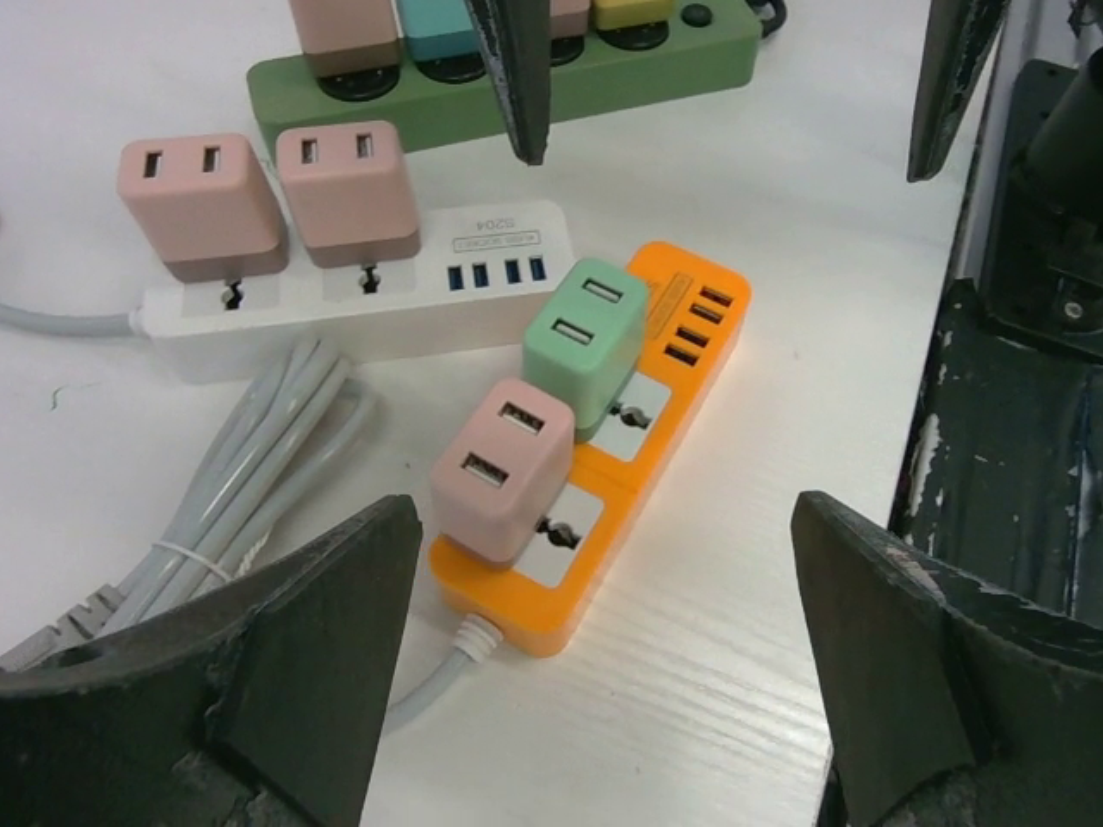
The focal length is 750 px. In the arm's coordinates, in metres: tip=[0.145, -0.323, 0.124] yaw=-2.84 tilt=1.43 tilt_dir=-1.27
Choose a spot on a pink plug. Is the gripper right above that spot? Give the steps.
Pink plug: at (498, 472)
Spot straight below the gripper: (595, 652)
Error right in the picture ≈ -0.027 m
Error up in the picture ≈ 0.027 m
Picture right, in the arm's axes = (cos(yaw), sin(yaw)) = (cos(-2.84), sin(-2.84)) = (-0.955, -0.297)
Picture up, in the arm's axes = (-sin(yaw), cos(yaw)) = (0.297, -0.955)
Move = error right × picture right + error up × picture up = -0.027 × (-0.955, -0.297) + 0.027 × (0.297, -0.955) = (0.034, -0.018) m
Goal = tip + move = (0.145, -0.323) + (0.034, -0.018) = (0.179, -0.341) m
Distance to move = √(0.034² + (-0.018)²) = 0.038 m
Lined up (within 0.02 m)? 0.038 ≥ 0.02, so no
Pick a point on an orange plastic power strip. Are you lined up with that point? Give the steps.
Orange plastic power strip: at (535, 595)
Spot straight below the gripper: (595, 652)
Error right in the picture ≈ -0.019 m
Error up in the picture ≈ 0.009 m
Picture right, in the arm's axes = (cos(yaw), sin(yaw)) = (cos(-2.84), sin(-2.84)) = (-0.955, -0.297)
Picture up, in the arm's axes = (-sin(yaw), cos(yaw)) = (0.297, -0.955)
Move = error right × picture right + error up × picture up = -0.019 × (-0.955, -0.297) + 0.009 × (0.297, -0.955) = (0.021, -0.003) m
Goal = tip + move = (0.145, -0.323) + (0.021, -0.003) = (0.166, -0.326) m
Distance to move = √(0.021² + (-0.003)²) = 0.021 m
Lined up (within 0.02 m)? 0.021 ≥ 0.02, so no
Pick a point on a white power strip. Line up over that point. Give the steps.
White power strip: at (454, 300)
Spot straight below the gripper: (595, 652)
Error right in the picture ≈ -0.054 m
Error up in the picture ≈ 0.118 m
Picture right, in the arm's axes = (cos(yaw), sin(yaw)) = (cos(-2.84), sin(-2.84)) = (-0.955, -0.297)
Picture up, in the arm's axes = (-sin(yaw), cos(yaw)) = (0.297, -0.955)
Move = error right × picture right + error up × picture up = -0.054 × (-0.955, -0.297) + 0.118 × (0.297, -0.955) = (0.087, -0.097) m
Goal = tip + move = (0.145, -0.323) + (0.087, -0.097) = (0.232, -0.420) m
Distance to move = √(0.087² + (-0.097)²) = 0.130 m
Lined up to begin with (within 0.02 m)? 0.130 ≥ 0.02, so no
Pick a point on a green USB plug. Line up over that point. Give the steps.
Green USB plug: at (585, 331)
Spot straight below the gripper: (595, 652)
Error right in the picture ≈ -0.005 m
Error up in the picture ≈ 0.072 m
Picture right, in the arm's axes = (cos(yaw), sin(yaw)) = (cos(-2.84), sin(-2.84)) = (-0.955, -0.297)
Picture up, in the arm's axes = (-sin(yaw), cos(yaw)) = (0.297, -0.955)
Move = error right × picture right + error up × picture up = -0.005 × (-0.955, -0.297) + 0.072 × (0.297, -0.955) = (0.026, -0.067) m
Goal = tip + move = (0.145, -0.323) + (0.026, -0.067) = (0.171, -0.390) m
Distance to move = √(0.026² + (-0.067)²) = 0.072 m
Lined up to begin with (within 0.02 m)? 0.072 ≥ 0.02, so no
